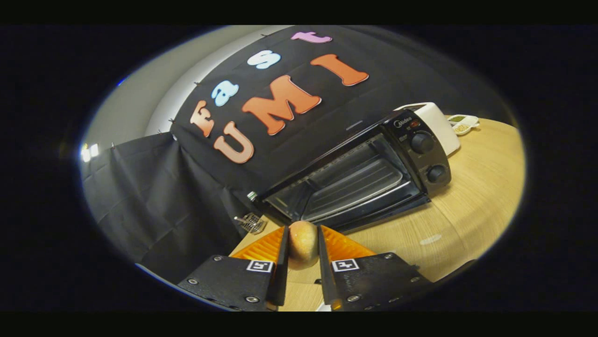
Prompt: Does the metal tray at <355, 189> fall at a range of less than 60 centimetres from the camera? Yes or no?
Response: Yes

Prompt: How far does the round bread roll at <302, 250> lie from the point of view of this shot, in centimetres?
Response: 11.7 centimetres

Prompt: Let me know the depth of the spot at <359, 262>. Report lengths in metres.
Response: 0.071 metres

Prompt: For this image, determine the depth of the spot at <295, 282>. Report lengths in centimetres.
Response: 22.7 centimetres

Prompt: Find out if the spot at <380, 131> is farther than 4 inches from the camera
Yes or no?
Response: Yes

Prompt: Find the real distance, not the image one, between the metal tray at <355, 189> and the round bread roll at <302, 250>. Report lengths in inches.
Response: 8.6 inches

